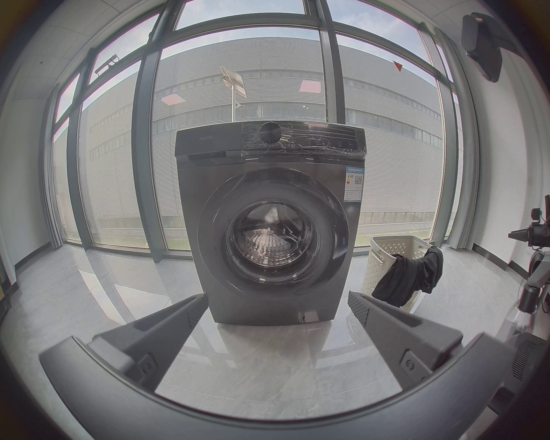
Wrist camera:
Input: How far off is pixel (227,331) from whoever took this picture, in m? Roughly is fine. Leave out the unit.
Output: 0.59
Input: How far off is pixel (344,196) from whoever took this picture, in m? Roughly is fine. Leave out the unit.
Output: 0.43
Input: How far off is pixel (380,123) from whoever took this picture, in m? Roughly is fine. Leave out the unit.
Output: 0.91
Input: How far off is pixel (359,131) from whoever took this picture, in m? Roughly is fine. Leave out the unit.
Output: 0.37
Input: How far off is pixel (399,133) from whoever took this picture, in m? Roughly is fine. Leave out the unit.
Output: 0.93
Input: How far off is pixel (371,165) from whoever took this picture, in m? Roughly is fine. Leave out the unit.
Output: 1.03
